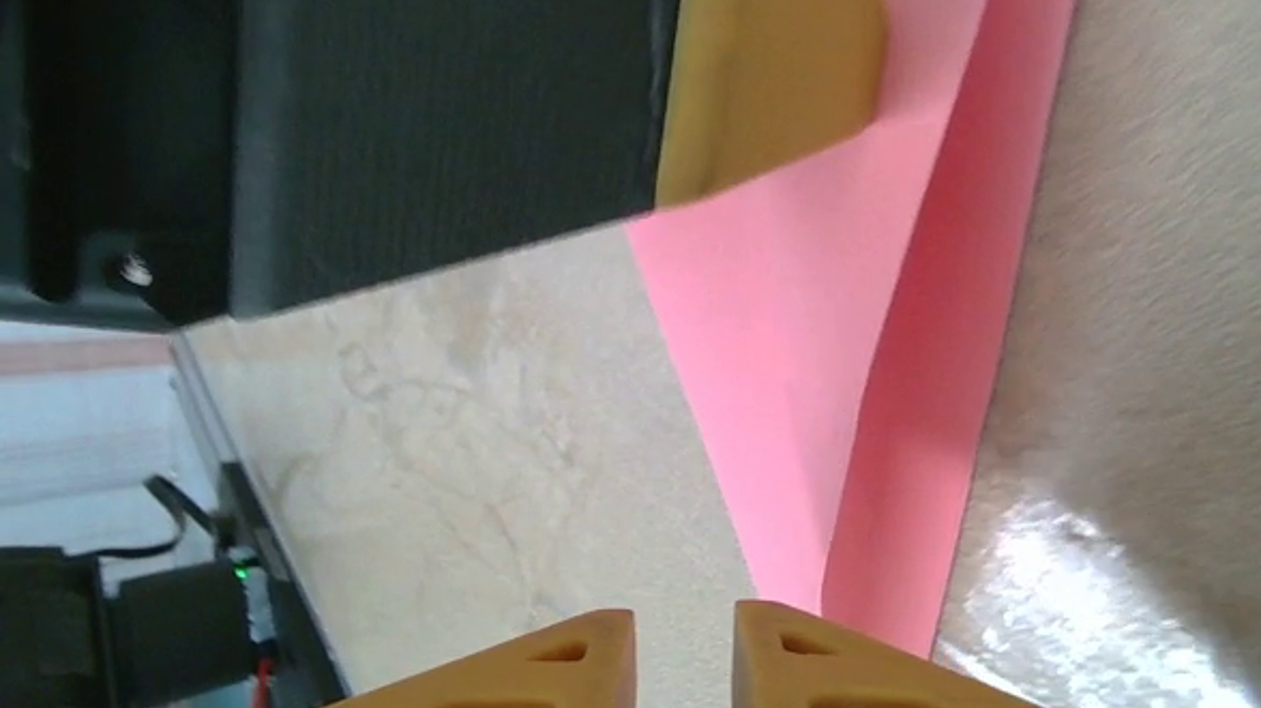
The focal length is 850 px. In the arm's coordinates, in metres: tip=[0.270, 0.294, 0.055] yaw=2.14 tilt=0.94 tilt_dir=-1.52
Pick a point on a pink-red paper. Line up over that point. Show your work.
Pink-red paper: at (831, 295)
Spot straight below the gripper: (922, 561)
Error right in the picture: about -0.017 m
Error up in the picture: about 0.039 m
Picture right, in the arm's axes = (cos(yaw), sin(yaw)) = (cos(2.14), sin(2.14)) = (-0.539, 0.842)
Picture up, in the arm's axes = (-sin(yaw), cos(yaw)) = (-0.842, -0.539)
Move = error right * picture right + error up * picture up = -0.017 * (-0.539, 0.842) + 0.039 * (-0.842, -0.539) = (-0.024, -0.035) m
Target = tip + move = (0.270, 0.294) + (-0.024, -0.035) = (0.246, 0.259) m
Length of the move = sqrt((-0.024)^2 + (-0.035)^2) = 0.042 m
Lined up before the move (within 0.02 m)? 0.042 >= 0.02, so no
